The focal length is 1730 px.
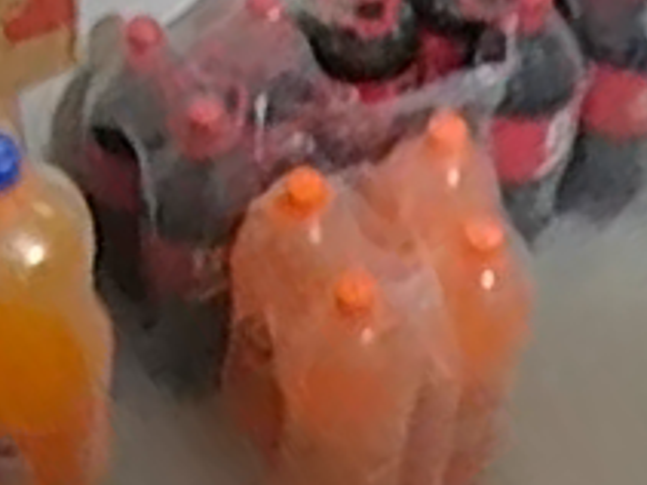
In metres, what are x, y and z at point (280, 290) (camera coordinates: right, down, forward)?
(-0.033, 0.037, 1.346)

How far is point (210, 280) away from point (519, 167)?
293mm

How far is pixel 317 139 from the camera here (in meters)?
1.52

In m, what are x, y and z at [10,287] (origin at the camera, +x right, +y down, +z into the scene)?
(-0.171, 0.025, 0.939)

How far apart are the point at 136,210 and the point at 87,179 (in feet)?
0.18

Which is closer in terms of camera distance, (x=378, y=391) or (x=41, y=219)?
(x=41, y=219)

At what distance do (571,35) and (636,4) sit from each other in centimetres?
6.3

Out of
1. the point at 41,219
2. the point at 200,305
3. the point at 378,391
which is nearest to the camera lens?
the point at 41,219

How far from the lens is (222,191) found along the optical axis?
1475 millimetres

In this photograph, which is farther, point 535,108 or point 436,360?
point 535,108

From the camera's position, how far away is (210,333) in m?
1.52

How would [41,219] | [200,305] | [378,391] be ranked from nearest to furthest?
1. [41,219]
2. [378,391]
3. [200,305]

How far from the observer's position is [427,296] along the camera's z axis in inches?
52.63

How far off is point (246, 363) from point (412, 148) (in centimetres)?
24.1

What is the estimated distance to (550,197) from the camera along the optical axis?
68.00 inches

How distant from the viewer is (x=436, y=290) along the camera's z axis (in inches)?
52.66

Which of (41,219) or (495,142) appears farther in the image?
(495,142)

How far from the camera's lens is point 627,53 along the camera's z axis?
1.63 metres

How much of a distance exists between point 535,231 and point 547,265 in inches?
2.57

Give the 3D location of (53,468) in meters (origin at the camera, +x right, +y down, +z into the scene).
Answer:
(-0.168, 0.141, 1.077)

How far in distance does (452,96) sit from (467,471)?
32.2cm

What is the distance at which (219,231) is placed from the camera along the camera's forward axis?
1494 mm

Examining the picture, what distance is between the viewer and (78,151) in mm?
1533
